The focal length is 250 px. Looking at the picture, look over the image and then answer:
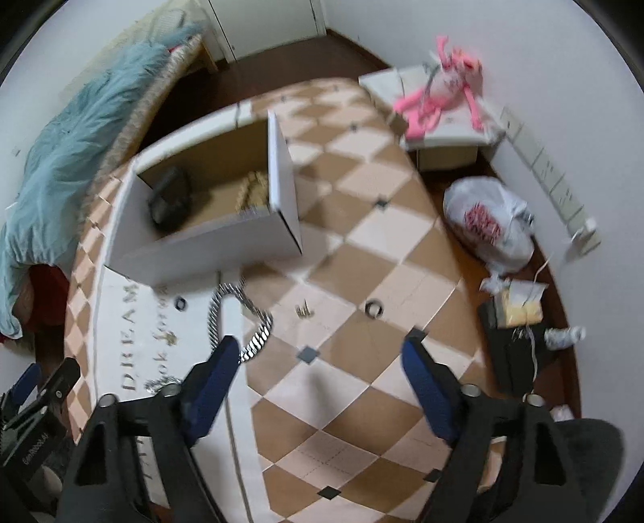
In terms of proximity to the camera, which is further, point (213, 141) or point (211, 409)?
point (213, 141)

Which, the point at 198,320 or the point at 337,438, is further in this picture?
the point at 198,320

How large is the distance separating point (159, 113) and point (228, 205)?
204.6cm

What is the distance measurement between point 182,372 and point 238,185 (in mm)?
202

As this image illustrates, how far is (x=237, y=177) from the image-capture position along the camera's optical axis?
0.841 feet

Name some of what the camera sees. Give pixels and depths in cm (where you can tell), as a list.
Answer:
- pink plush toy [442, 93]: 53.1 cm
- white cardboard box [209, 250]: 18.0 cm
- white plastic bag [486, 225]: 46.2 cm
- thick silver chain [265, 326]
- thin silver bracelet [161, 384]
- beaded bracelet [254, 191]

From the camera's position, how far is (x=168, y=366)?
196 millimetres

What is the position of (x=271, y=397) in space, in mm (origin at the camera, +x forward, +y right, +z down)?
(174, -38, 97)

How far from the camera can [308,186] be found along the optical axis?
0.237 metres

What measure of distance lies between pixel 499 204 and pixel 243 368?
0.635 m

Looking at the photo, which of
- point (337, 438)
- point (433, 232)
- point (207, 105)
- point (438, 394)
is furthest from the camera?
point (207, 105)

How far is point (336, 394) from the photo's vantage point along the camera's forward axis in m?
0.167

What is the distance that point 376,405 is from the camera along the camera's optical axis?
6.27 inches

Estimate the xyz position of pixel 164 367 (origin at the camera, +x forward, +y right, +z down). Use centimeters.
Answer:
(19.6, -15.2, 9.3)

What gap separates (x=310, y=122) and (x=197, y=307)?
0.844ft

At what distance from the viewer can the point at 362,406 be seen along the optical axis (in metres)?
0.161

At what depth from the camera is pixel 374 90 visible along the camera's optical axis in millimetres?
658

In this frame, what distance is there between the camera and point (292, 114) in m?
0.291
